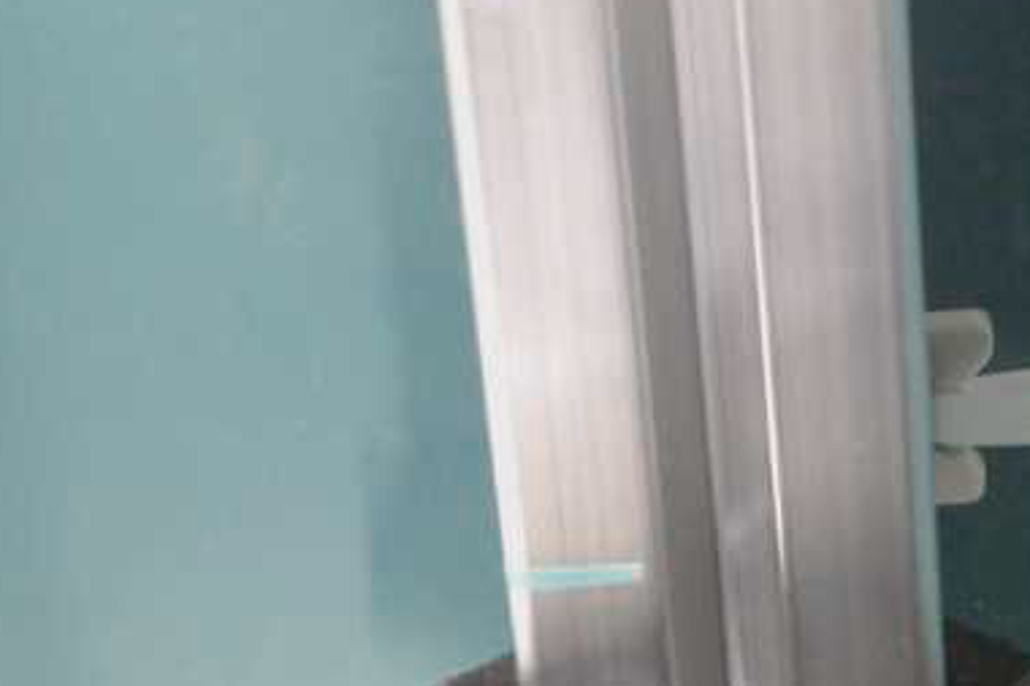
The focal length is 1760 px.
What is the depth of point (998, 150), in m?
0.147
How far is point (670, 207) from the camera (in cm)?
10.9
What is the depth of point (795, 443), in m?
0.110
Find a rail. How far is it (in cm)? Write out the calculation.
Pixel: (711, 410)
Edge pixels: (506, 565), (933, 536)
Apparent size = √((933 − 506)² + (565 − 536)²) = 428 px
Actual size ≈ 2.7 cm
Depth = focal length × actual size / apparent size = 1760 × 2.7 / 428 = 11.1 cm
